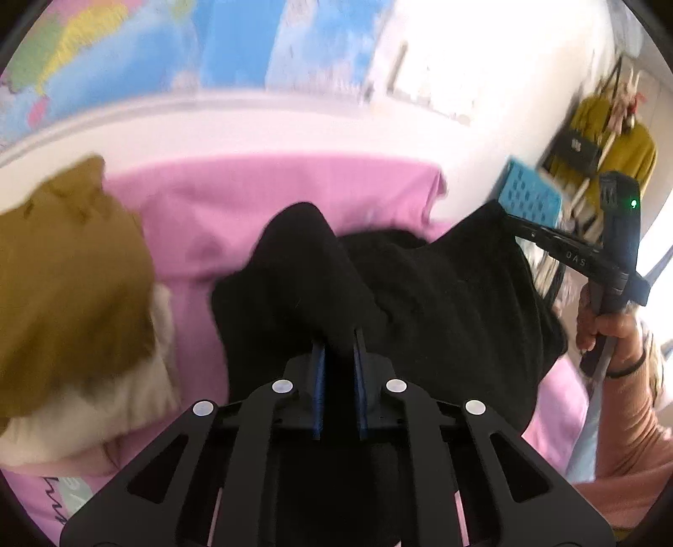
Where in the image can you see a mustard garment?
(63, 274)

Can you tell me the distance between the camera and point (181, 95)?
174 millimetres

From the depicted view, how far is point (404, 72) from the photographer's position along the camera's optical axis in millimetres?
285

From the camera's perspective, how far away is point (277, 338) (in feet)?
0.420

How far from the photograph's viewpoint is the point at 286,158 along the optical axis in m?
0.313

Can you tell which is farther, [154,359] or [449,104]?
[449,104]

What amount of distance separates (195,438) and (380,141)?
0.429 meters

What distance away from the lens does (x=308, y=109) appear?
0.272m

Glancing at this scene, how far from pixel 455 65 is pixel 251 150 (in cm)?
36.5

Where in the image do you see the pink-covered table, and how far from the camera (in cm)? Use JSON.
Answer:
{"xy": [274, 198], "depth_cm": 32.3}

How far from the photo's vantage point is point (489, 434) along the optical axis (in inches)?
1.99

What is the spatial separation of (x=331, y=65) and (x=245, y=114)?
0.117m

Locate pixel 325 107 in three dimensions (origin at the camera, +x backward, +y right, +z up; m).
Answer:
(-0.283, -0.020, 0.210)

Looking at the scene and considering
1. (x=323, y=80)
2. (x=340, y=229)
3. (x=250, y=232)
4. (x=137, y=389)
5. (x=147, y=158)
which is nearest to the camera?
(x=137, y=389)

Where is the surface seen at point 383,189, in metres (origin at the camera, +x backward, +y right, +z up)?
(-0.437, 0.073, 0.146)

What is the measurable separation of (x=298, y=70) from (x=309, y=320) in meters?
0.270

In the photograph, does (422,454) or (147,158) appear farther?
(147,158)

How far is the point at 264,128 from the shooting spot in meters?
0.263

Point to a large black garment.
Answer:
[442, 295]

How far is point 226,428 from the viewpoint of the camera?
59mm
